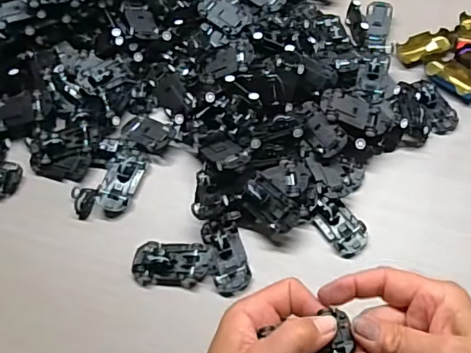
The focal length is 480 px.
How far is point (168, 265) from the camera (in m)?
0.39
